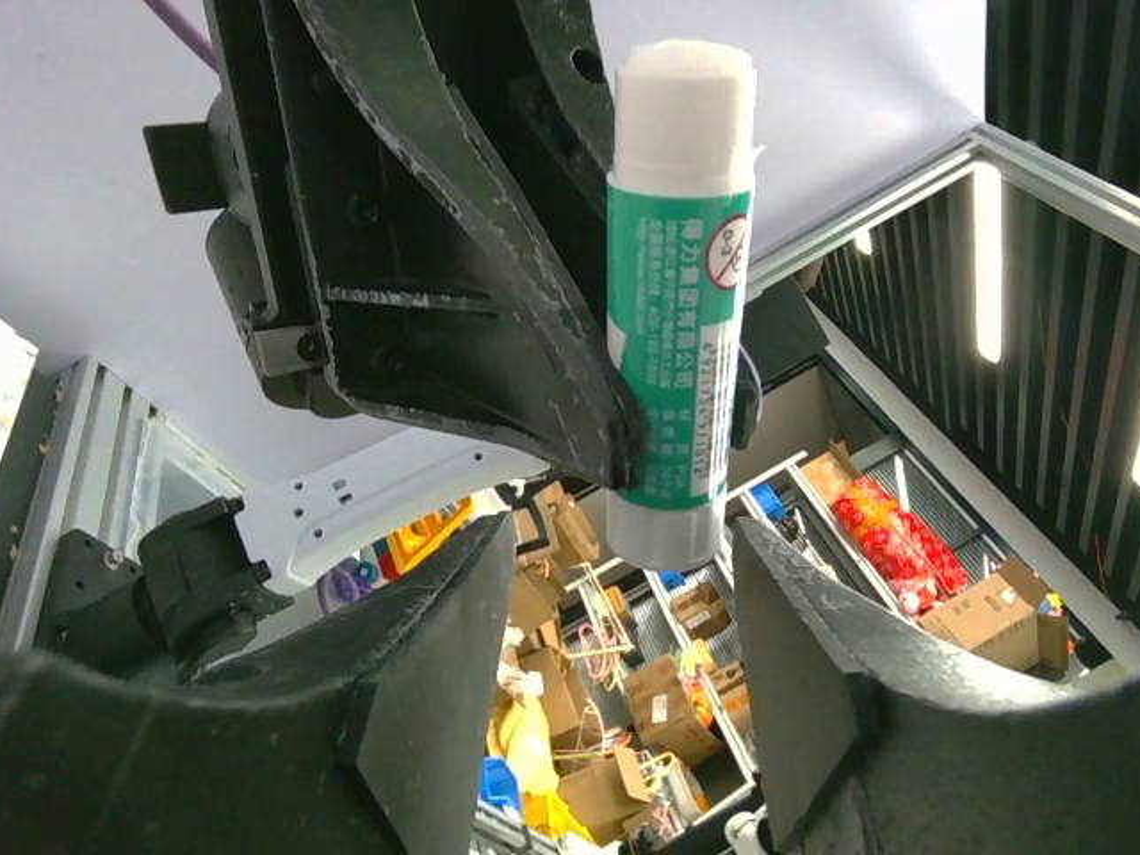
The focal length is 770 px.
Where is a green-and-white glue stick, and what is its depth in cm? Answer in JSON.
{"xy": [679, 268], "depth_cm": 10.0}
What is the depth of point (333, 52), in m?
0.126
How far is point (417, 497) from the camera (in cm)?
49.1
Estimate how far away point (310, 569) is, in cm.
47.8
